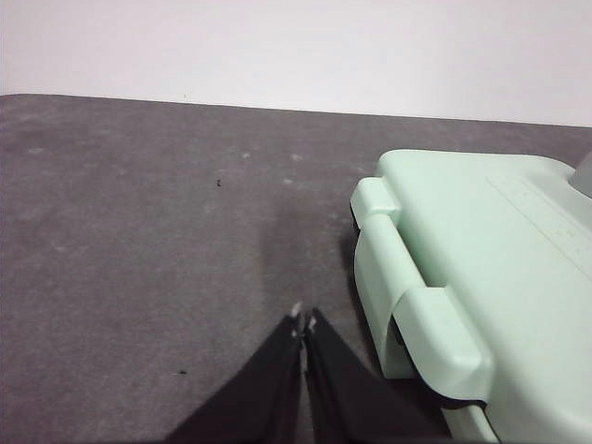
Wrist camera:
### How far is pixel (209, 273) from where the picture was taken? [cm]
33.0 centimeters from the camera.

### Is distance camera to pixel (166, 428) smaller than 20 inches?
Yes.

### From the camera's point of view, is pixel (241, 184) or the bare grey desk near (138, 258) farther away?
pixel (241, 184)

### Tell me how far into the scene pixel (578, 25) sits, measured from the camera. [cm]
About 67.4 centimeters from the camera.

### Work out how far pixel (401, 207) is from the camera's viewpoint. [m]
Looks like 0.280 meters.

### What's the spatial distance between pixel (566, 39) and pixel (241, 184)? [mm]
~604 millimeters

